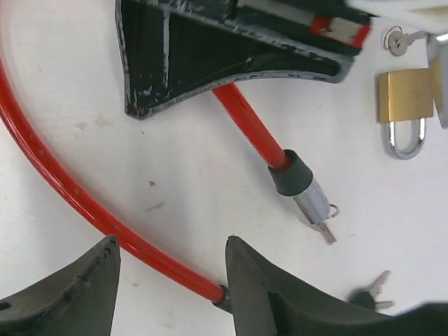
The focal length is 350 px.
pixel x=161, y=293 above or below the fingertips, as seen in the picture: below
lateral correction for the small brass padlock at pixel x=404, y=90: right
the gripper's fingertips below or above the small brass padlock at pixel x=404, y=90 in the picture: below
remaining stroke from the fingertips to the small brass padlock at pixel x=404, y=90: 6.3 in
